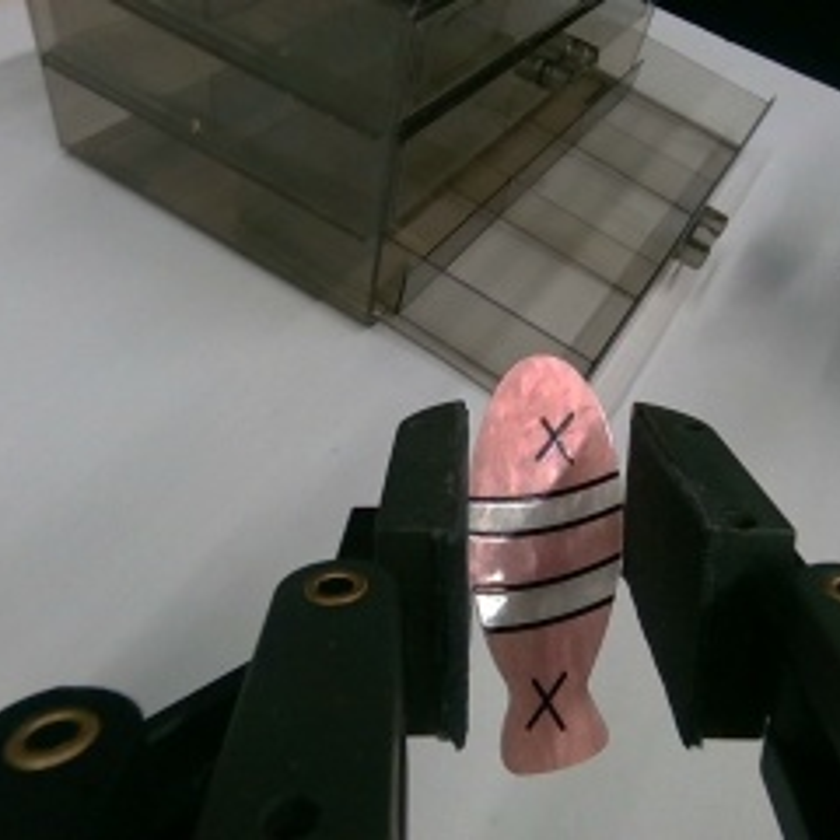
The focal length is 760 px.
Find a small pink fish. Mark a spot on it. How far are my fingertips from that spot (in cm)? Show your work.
Where the fingertips would meet: pixel (548, 470), depth ≈ 11.4 cm
Small pink fish: pixel (547, 481), depth ≈ 9.9 cm
Forward = object depth - fingertip depth = 9.9 - 11.4 = -1.5 cm
Right of the fingertips ≈ -0.1 cm
Down from the fingertips ≈ 0.0 cm
Distance = √(forward² + right² + down²) = √((-1.5)² + (-0.1)² + 0.0²) = 1.5 cm
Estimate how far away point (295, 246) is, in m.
0.239
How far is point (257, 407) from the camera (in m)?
0.222
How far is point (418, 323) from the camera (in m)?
0.250
